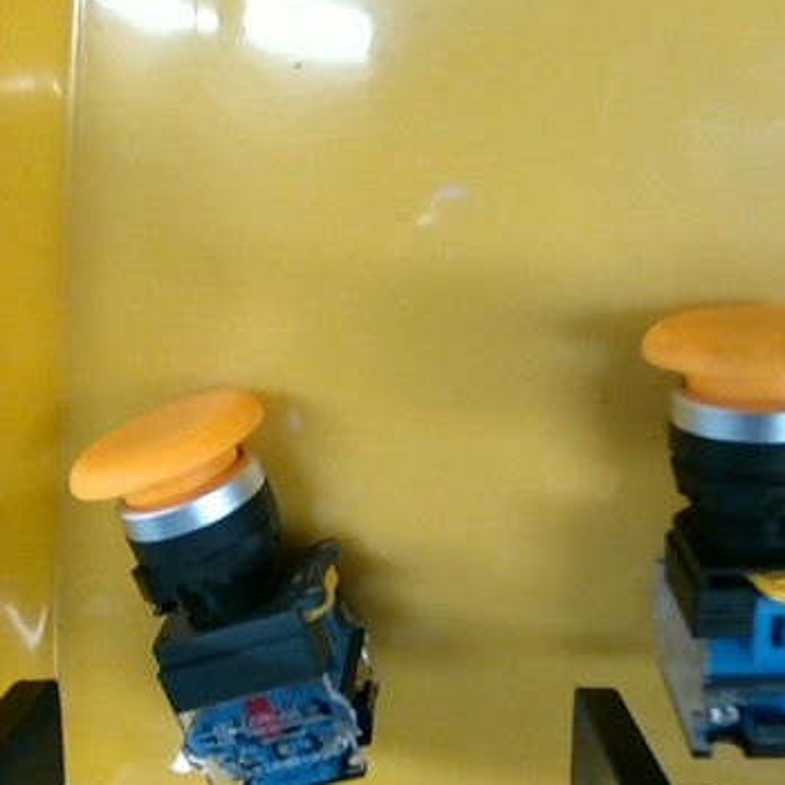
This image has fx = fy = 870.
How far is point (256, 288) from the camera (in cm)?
18.0
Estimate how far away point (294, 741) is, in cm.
17.1
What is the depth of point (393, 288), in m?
0.176
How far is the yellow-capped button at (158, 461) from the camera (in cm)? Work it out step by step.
Real size ≈ 3.8 cm
Edges: (83, 499), (262, 409)
Size in the image = √((262 - 83)² + (499 - 409)²) = 200 px
Distance from the camera = focal length · real size / size in the image = 870 · 3.8 / 200 = 16.5 cm
